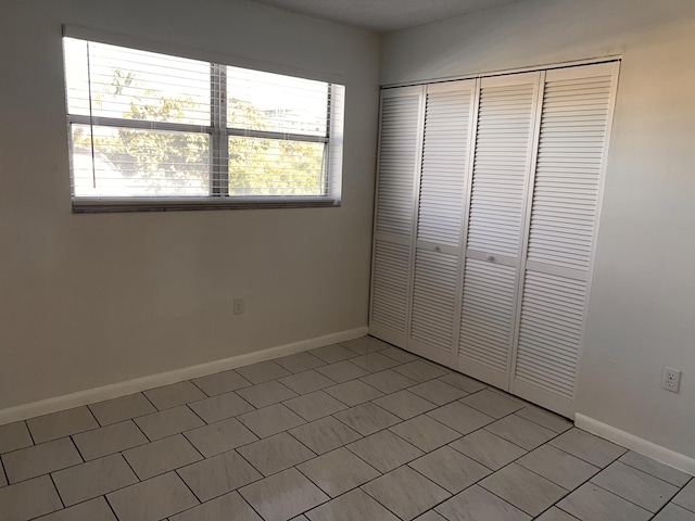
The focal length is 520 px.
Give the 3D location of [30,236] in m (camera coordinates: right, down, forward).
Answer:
(-1.59, -0.12, 2.60)

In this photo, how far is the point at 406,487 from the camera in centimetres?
228

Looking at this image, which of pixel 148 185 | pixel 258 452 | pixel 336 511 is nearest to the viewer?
pixel 336 511

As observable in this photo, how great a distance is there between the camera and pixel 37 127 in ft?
8.30

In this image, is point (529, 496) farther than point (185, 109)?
No

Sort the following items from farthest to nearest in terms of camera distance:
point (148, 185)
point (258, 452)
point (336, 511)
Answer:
point (148, 185), point (258, 452), point (336, 511)

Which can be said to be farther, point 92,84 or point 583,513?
point 92,84

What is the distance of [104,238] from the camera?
2814 mm

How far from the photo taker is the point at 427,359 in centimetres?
378

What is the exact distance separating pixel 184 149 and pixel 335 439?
6.12 ft

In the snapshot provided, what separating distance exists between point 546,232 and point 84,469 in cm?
264

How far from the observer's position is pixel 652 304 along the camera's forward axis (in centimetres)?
255

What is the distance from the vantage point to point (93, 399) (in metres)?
2.90

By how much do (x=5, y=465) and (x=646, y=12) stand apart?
3.60 m

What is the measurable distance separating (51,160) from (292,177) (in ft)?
4.91

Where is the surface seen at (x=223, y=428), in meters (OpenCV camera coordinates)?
(-0.65, 0.88, 2.70)

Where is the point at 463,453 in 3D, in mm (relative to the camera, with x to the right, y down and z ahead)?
(577, 961, 2574)

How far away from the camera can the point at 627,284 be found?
8.63 ft

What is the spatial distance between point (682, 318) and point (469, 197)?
54.7 inches

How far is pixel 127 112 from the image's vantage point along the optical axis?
283 cm

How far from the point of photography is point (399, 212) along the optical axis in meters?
3.86

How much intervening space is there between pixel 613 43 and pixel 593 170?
2.06 feet

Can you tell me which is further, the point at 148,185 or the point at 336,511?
the point at 148,185
